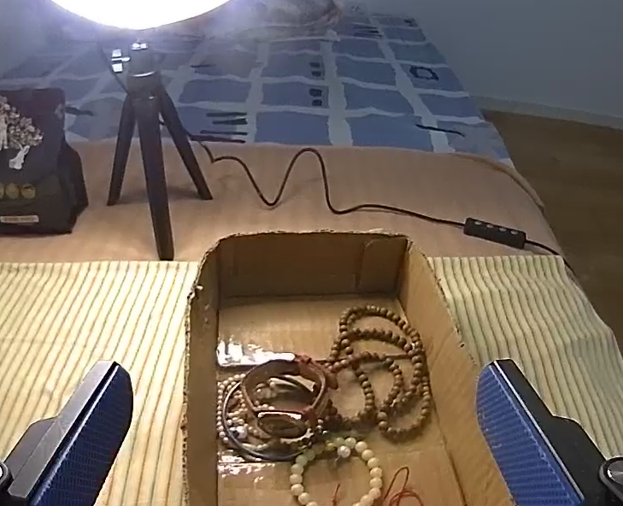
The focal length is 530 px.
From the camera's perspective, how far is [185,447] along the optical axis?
262 millimetres

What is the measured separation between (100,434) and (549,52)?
1.911m

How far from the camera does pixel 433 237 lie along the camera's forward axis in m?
0.538

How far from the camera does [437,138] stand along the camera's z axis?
77.2cm

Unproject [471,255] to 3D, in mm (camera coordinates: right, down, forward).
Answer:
(161, 4, 513)

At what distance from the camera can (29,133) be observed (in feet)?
1.535

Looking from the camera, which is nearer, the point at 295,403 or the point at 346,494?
the point at 346,494

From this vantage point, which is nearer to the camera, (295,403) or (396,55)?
(295,403)

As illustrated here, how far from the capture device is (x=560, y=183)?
138.0 centimetres

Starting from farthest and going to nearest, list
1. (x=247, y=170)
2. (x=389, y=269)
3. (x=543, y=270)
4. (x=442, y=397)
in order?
(x=247, y=170), (x=543, y=270), (x=389, y=269), (x=442, y=397)

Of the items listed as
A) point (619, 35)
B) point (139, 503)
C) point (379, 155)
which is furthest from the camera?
point (619, 35)

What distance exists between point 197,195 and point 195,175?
32mm

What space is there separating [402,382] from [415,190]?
0.310m

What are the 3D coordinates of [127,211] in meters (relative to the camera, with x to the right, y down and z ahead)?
(-0.201, -0.044, 0.549)

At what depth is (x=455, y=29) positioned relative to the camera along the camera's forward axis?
1.599 metres

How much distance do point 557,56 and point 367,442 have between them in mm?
1742

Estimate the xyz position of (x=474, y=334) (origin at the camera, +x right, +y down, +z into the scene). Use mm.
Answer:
(135, 69, 419)

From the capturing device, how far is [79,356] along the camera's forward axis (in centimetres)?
37.9

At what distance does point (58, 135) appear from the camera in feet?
1.530

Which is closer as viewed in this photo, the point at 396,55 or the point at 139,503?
the point at 139,503

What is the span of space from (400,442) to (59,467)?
0.293 m

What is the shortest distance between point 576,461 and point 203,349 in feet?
0.984

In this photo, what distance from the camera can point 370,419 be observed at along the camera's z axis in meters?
0.349
